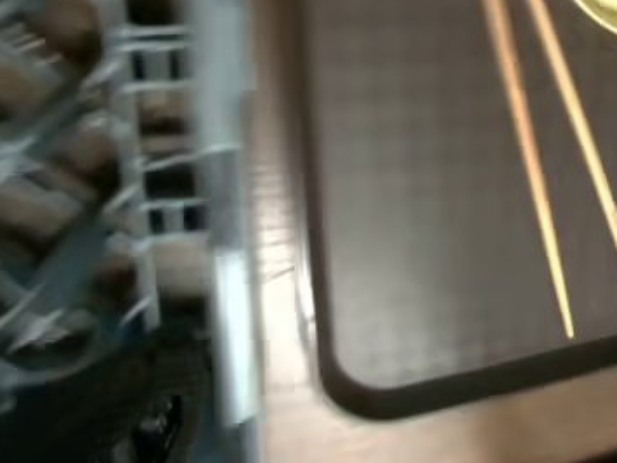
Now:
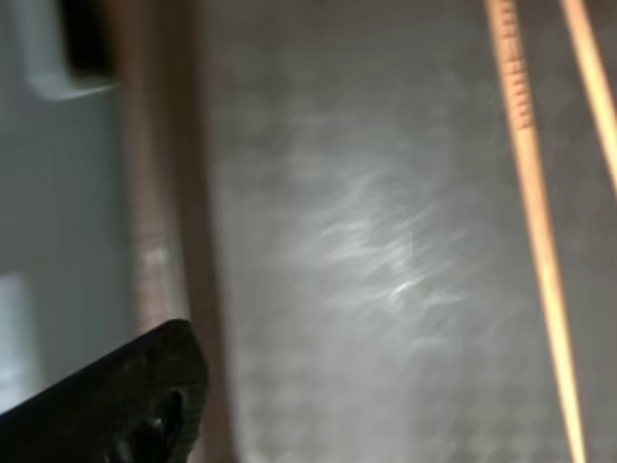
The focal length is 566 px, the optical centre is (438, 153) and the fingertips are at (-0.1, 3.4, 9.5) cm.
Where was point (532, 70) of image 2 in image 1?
[519, 51]
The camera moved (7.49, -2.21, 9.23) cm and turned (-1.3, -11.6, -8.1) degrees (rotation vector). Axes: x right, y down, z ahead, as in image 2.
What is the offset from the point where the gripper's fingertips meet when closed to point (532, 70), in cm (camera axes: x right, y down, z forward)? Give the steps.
Same point in image 1: (519, 51)
Lens distortion: small
Corrected for the turn = (519, 51) rotated by (1.3, 11.6, 8.1) degrees = (657, 53)
Disparity in x = 657 - 532 = 125 px
Pixels from centre = 657 - 438 = 219 px
Depth = (focal length * move right - pixels from centre * move ahead) / disparity = (566 * 7.49 - 219 * 9.23) / 125 = (4239.34 - 2021.37) / 125 = 2217.97 / 125 = 17.7 cm
Right of the camera = (x - centre x) * depth / focal length = (532 - 438) * 17.7 / 566 = 2.9 cm
Down from the camera = (y - centre y) * depth / focal length = (70 - 153) * 17.7 / 566 = -2.6 cm
Offset = (right, down, depth) - fingertips = (2.9, -2.6, 17.7) - (-0.1, 3.4, 9.5) = (3.0, -6.0, 8.2) cm
Between the fingers? no
